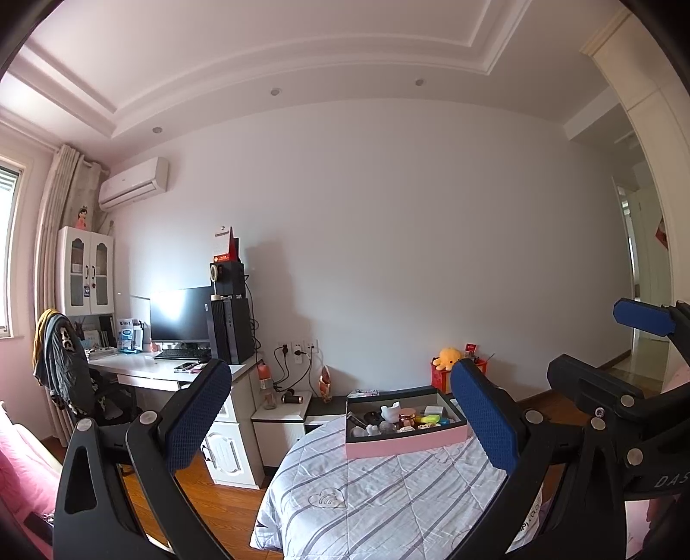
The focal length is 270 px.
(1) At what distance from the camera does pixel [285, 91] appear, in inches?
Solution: 62.6 in
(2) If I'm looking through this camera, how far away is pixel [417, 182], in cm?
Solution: 173.2 cm
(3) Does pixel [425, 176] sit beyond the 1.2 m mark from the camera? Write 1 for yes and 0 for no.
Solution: 1
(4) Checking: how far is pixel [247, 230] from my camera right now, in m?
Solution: 1.741 m
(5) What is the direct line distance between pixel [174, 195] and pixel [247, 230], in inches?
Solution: 31.2 in
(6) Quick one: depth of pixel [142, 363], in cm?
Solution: 132.2 cm
